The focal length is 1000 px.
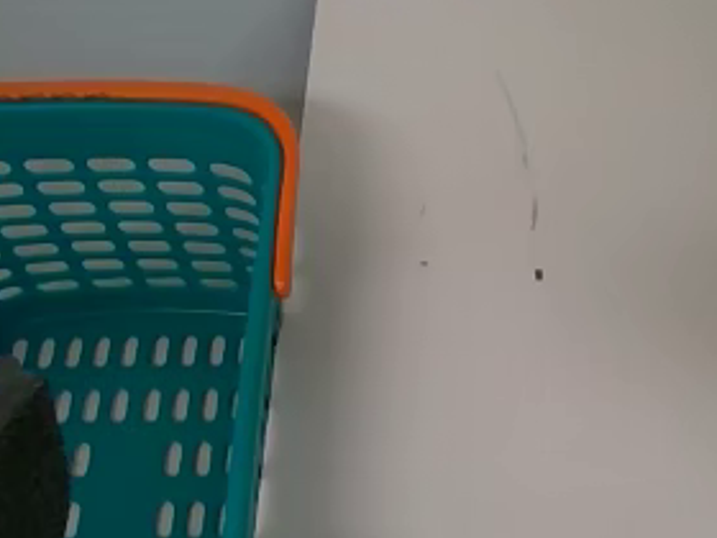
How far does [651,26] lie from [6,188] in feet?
1.23

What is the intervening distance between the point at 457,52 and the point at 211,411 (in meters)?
0.26

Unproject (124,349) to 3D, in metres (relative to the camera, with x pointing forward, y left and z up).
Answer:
(0.664, 0.148, -0.052)

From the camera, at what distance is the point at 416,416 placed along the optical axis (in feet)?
1.53

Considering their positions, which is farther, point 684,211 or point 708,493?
point 684,211

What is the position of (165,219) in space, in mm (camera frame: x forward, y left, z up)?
(600, 110, 29)

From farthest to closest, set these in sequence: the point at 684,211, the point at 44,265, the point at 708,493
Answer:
the point at 44,265 > the point at 684,211 > the point at 708,493

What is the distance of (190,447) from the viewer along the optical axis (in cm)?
62.3

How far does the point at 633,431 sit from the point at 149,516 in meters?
0.30

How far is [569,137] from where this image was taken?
0.53 metres

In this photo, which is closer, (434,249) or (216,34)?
(434,249)

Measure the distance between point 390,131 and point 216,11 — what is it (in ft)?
0.63

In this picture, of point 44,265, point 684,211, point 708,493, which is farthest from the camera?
point 44,265

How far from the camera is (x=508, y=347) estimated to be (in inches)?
18.79

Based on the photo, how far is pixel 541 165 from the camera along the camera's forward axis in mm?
527

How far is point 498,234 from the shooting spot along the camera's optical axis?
50.9cm

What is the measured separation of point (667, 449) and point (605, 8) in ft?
0.89

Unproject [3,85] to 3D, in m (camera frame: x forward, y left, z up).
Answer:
(0.542, 0.180, 0.094)

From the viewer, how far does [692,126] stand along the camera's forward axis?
52.9 cm

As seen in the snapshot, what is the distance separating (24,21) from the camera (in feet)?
2.29

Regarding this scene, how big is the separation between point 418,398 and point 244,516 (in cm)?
11.2

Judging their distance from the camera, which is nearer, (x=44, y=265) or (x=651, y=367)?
(x=651, y=367)

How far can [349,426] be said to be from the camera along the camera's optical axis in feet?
1.53
